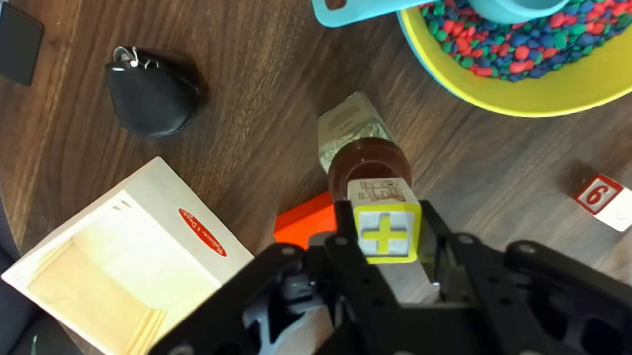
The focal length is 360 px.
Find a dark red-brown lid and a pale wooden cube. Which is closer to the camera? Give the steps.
Dark red-brown lid: pixel (365, 159), depth ~ 18.2 cm
Pale wooden cube: pixel (383, 231), depth ~ 15.2 cm
Comparison: 15.2 < 18.2
Closer to the camera: pale wooden cube
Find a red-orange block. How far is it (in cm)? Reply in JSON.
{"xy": [306, 220], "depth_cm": 29.0}
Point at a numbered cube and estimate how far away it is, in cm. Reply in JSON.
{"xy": [606, 200], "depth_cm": 29.2}
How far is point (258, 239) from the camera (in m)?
0.34
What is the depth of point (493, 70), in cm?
22.1
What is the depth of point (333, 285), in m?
0.11
